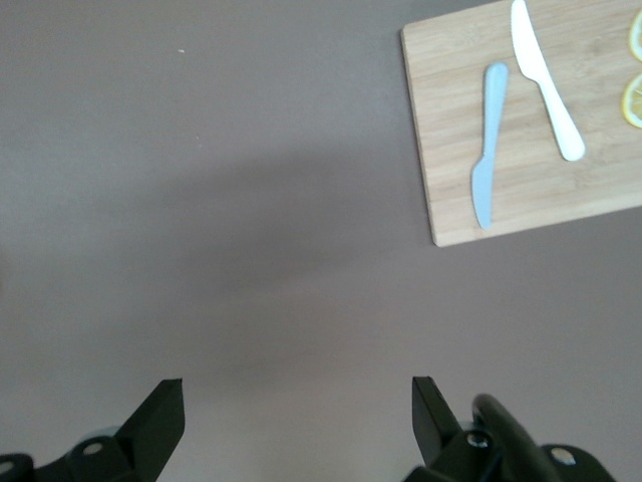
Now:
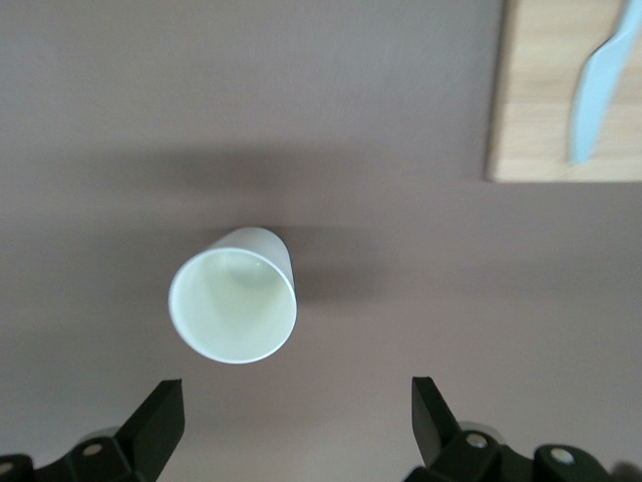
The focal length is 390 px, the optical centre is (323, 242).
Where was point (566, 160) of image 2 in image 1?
[477, 227]
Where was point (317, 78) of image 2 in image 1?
[318, 210]
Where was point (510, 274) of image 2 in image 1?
[464, 297]
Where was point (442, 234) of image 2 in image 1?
[414, 281]
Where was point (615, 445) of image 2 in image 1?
[572, 397]
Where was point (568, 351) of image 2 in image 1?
[519, 339]
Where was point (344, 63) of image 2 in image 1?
[332, 199]
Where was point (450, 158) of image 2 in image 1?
[407, 237]
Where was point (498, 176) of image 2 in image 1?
[439, 243]
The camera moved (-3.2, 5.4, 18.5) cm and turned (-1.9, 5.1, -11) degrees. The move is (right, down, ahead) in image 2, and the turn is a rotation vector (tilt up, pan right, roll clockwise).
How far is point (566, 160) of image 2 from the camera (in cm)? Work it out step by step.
Match in image 1: (477, 227)
Lens distortion: small
With the camera's turn undone = (477, 227) rotated by (1.9, -5.1, 11) degrees = (440, 240)
Parallax in x = 440 − 566 = -126 px
Pixels from centre = 440 − 323 = 117 px
Depth = (focal length × move right − pixels from centre × move ahead) / parallax = (390 × (-3.2) − 117 × 18.5) / (-126) = (-1248 − 2164.5) / (-126) = -3412.5 / (-126) = 27.1 cm
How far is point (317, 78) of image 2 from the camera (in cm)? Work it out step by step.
Match in image 1: (318, 210)
Lens distortion: small
With the camera's turn undone = (318, 210) rotated by (1.9, -5.1, 11) degrees = (291, 193)
Parallax in y = 193 − 78 = 115 px
Pixels from centre = 193 − 242 = -49 px
Depth = (focal length × move down − pixels from centre × move ahead) / parallax = (390 × 5.4 − (-49) × 18.5) / 115 = (2106 − (-906.5)) / 115 = 3012.5 / 115 = 26.2 cm
